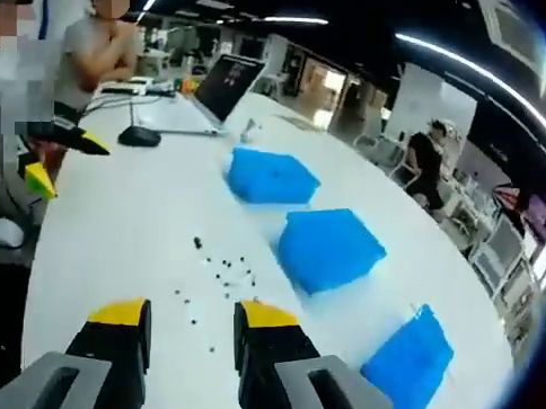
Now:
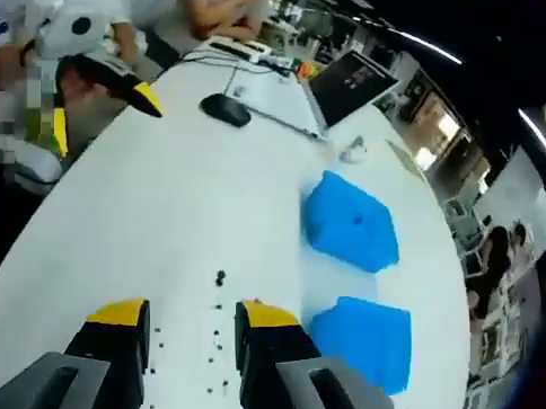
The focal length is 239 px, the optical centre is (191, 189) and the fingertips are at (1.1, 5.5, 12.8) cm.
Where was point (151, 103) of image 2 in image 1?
[98, 144]
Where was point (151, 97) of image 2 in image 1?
[97, 140]
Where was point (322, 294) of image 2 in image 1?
[274, 226]
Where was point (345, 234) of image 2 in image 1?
[270, 186]
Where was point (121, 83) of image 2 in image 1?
[69, 136]
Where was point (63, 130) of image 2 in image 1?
[47, 177]
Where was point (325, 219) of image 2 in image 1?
[248, 181]
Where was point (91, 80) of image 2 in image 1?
[45, 139]
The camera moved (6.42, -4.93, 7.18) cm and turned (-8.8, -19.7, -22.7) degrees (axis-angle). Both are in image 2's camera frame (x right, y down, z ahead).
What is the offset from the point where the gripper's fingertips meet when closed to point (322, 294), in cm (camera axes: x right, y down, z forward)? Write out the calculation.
Same point in image 1: (274, 226)
Lens distortion: too large to triangulate
Estimated depth ≈ 24.9 cm
Right of the camera ≈ 16.5 cm
Down from the camera ≈ 13.3 cm
Offset = (right, down, depth) - fingertips = (16.5, 13.3, 24.9) - (1.1, 5.5, 12.8) = (15.4, 7.8, 12.1) cm
Between the fingers? no
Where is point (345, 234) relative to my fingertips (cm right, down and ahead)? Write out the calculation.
Same point in image 1: (270, 186)
Lens distortion: too large to triangulate
Estimated depth ≈ 26.0 cm
Right of the camera ≈ 20.0 cm
Down from the camera ≈ 5.9 cm
Offset = (right, down, depth) - fingertips = (20.0, 5.9, 26.0) - (1.1, 5.5, 12.8) = (18.9, 0.4, 13.2) cm
Between the fingers? no
